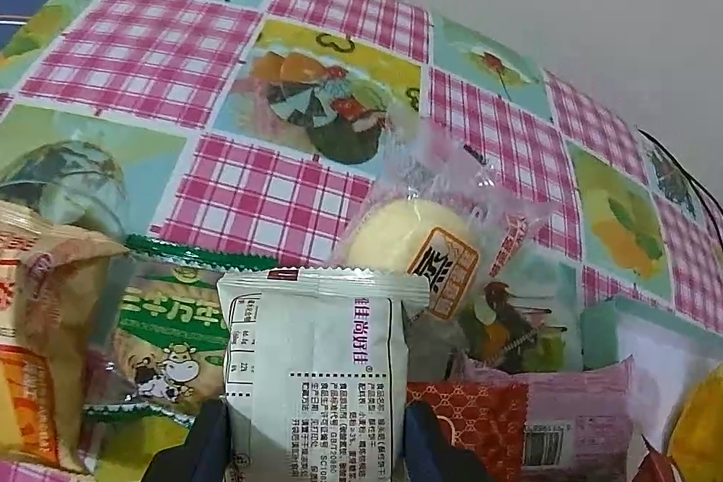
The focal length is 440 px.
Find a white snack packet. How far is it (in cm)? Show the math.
Pixel: (319, 402)
Edges: (228, 407), (404, 410)
Span in pixels = √((404 - 228)² + (410 - 407)²) = 176 px
True span ≈ 4.7 cm
Distance from the camera = focal length · true span / span in pixels = 440 · 4.7 / 176 = 11.8 cm
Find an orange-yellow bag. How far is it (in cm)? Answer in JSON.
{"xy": [27, 351], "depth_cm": 12.2}
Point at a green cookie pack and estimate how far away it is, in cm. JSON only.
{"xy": [164, 344], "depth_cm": 15.3}
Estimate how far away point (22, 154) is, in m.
0.19
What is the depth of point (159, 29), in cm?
24.0
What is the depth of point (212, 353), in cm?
15.5
